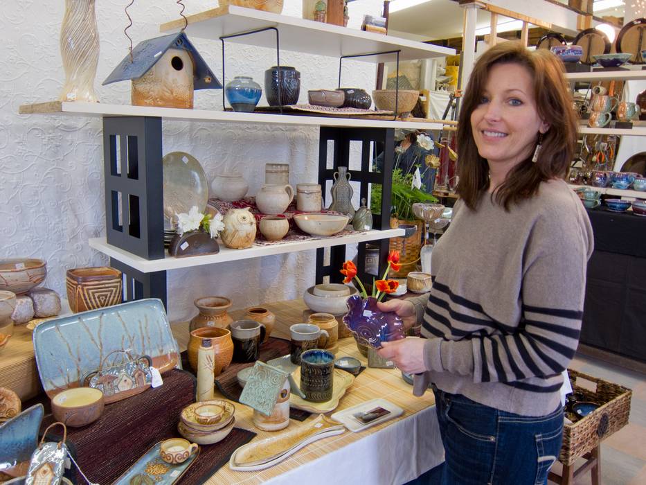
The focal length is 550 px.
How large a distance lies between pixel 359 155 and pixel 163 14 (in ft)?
3.51

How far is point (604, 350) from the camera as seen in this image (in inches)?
130

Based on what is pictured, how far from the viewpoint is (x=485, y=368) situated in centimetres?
106

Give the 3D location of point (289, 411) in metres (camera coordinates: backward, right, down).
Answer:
(-1.43, -0.09, 0.44)

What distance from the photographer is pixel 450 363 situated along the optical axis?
109 centimetres

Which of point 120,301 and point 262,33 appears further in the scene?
point 262,33

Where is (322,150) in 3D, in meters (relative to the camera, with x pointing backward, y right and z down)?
(-2.34, 0.00, -0.40)

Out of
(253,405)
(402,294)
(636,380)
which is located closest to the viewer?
(253,405)

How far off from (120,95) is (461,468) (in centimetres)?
151

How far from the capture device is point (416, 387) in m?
1.27

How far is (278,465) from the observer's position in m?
1.20

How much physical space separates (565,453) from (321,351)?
0.87 metres

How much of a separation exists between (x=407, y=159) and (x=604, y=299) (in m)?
1.44

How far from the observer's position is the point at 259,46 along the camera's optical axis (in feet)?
6.82

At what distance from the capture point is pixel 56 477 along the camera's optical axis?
36.6 inches

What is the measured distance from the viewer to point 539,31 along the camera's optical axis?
7.72 metres

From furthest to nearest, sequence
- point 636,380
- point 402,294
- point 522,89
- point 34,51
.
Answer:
point 636,380 → point 402,294 → point 34,51 → point 522,89

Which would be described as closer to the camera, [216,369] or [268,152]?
[216,369]

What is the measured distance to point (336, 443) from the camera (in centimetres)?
129

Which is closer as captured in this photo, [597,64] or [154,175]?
[154,175]

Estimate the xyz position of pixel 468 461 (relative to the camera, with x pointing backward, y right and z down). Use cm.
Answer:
(-115, 31, 46)

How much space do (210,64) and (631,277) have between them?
2583 mm

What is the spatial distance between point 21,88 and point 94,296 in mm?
686
